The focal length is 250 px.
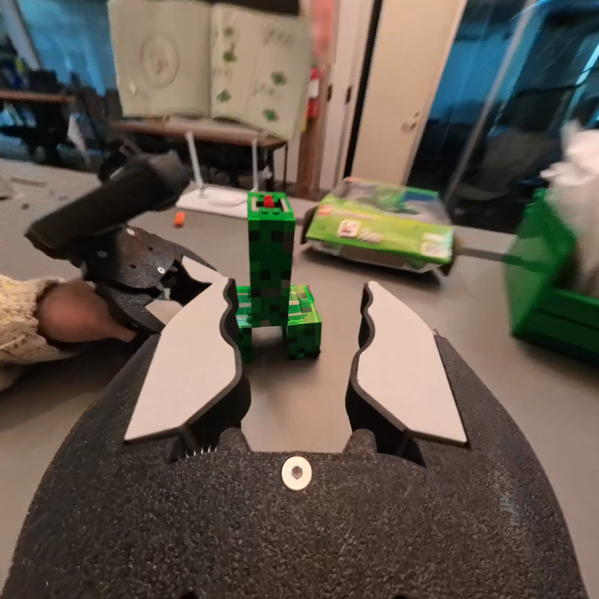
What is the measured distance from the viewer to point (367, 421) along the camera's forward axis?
2.76 inches

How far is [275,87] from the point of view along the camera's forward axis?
1.602 ft

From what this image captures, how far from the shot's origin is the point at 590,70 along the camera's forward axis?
314.3 centimetres

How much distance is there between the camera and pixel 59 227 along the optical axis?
0.577ft

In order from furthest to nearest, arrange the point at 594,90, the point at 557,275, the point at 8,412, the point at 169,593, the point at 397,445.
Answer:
the point at 594,90 → the point at 557,275 → the point at 8,412 → the point at 397,445 → the point at 169,593

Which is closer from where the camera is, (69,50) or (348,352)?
(348,352)

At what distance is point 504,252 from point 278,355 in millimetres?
547

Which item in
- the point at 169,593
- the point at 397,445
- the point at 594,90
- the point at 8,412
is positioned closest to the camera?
the point at 169,593

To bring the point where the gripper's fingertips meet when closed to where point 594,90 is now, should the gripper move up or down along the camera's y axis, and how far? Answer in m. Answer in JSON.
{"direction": "up", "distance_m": 2.820}

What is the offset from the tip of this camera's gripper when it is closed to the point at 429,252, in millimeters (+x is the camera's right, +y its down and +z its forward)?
(193, -60, 230)

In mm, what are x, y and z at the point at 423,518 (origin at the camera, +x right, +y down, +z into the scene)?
(22, 38, 44)

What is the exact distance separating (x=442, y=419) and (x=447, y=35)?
4.14 meters

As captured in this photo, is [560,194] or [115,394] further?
[560,194]

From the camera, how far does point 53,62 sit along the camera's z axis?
394.2 cm

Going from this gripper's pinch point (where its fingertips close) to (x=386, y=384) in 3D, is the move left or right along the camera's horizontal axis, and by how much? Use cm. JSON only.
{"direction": "right", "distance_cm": 2.4}

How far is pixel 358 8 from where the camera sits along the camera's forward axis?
268.3 cm

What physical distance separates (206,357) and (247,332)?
0.15 meters

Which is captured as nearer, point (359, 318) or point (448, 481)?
point (448, 481)

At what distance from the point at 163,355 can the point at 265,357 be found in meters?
0.18

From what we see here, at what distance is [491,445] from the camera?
58mm

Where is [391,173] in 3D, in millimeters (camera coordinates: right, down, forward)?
(1293, -1768, 3538)

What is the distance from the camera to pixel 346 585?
37 mm

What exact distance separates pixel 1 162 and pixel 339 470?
1.43 m

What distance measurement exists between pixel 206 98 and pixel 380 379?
2.091 feet

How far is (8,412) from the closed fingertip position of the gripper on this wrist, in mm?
252

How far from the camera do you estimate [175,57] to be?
1.559 feet

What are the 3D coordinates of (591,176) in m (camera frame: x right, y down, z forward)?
(0.286, -0.121, 0.247)
